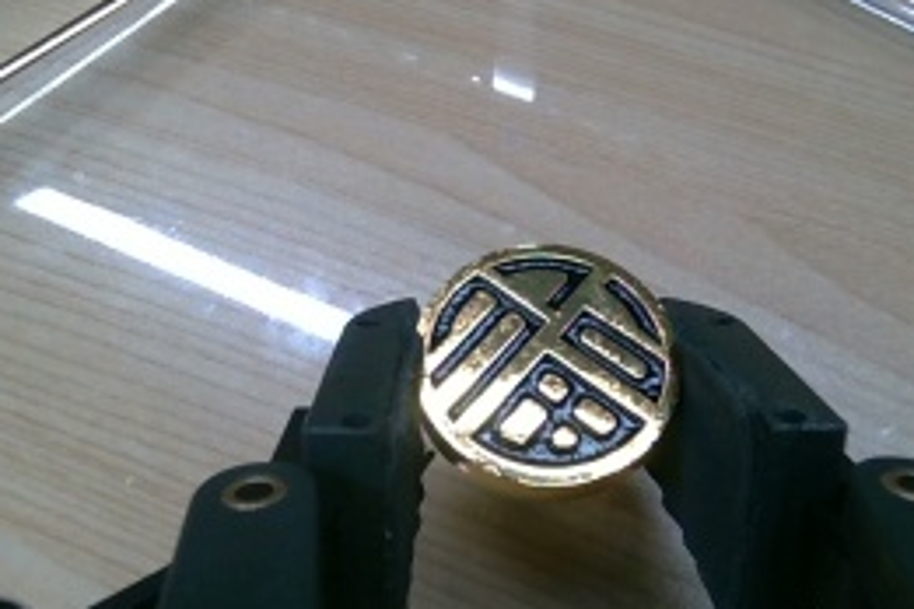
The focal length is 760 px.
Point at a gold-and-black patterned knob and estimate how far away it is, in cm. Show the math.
Position in the image: (548, 337)
Endpoints: (425, 369), (674, 369)
Span in pixels = 674 - 425 = 249 px
Physical span ≈ 2.9 cm
Depth = focal length · physical span / span in pixels = 760 · 2.9 / 249 = 8.9 cm
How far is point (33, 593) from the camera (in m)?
0.115
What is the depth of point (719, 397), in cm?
8.0
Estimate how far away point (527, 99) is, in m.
0.158
